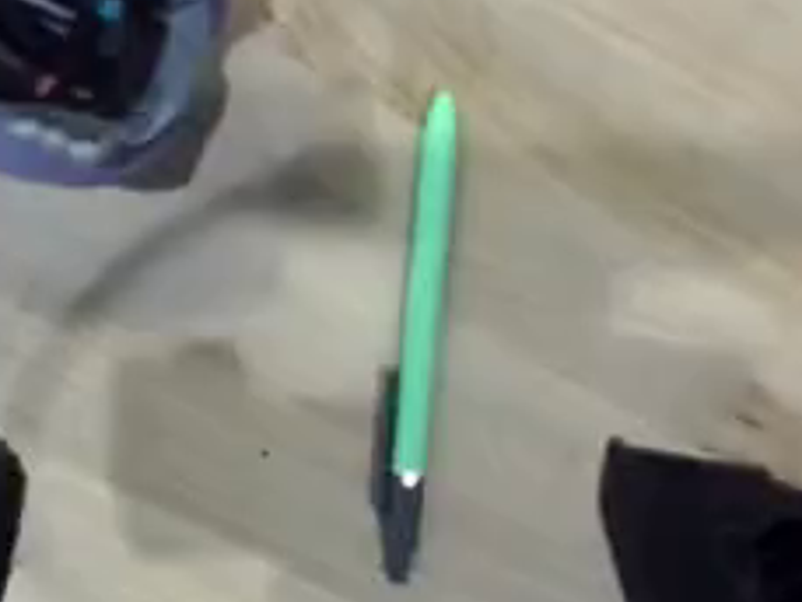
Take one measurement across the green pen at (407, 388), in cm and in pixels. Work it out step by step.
Actual size ≈ 14.4 cm
Endpoints: (387, 571), (442, 91)
Size in the image = √((442 − 387)² + (571 − 91)²) = 483 px
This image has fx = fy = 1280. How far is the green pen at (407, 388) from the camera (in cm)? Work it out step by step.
Distance from the camera = focal length × actual size / size in the image = 1280 × 14.4 / 483 = 38.2 cm
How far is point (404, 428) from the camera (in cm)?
38.0
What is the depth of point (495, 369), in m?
0.39
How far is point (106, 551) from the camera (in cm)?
39.0
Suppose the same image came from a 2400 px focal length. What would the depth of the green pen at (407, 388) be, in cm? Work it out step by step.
Distance from the camera = focal length × actual size / size in the image = 2400 × 14.4 / 483 = 71.6 cm
